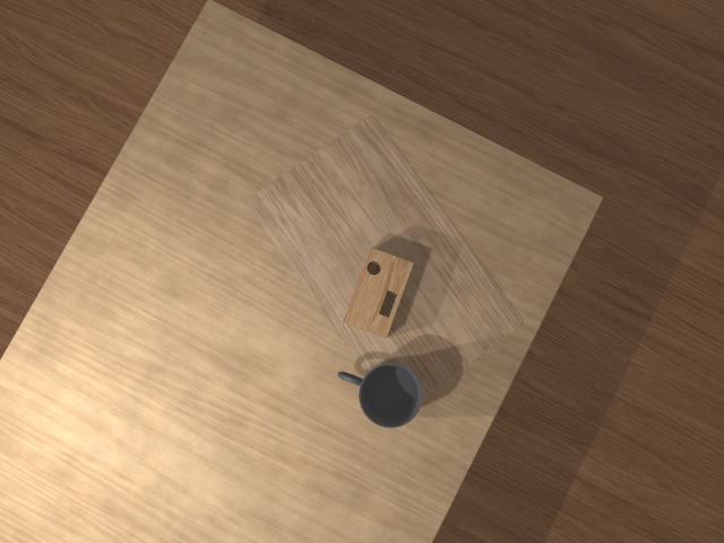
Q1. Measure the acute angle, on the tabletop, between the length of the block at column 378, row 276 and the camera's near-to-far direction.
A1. 24 degrees

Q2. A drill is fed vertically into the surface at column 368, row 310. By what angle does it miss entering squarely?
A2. 0 degrees

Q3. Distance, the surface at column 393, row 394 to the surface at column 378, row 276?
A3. 19.7 cm

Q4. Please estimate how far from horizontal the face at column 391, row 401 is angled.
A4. 0 degrees

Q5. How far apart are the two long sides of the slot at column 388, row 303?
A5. 1.7 cm

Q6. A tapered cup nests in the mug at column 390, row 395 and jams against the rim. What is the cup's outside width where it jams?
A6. 9.3 cm

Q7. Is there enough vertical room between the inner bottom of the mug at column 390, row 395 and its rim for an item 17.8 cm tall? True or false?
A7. false

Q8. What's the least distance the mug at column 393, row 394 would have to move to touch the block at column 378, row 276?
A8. 4.0 cm

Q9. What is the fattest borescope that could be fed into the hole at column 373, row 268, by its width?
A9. 2.3 cm

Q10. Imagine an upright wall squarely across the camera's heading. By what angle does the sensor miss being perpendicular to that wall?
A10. 6 degrees

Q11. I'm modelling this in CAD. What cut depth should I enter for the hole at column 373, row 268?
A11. 2.9 cm

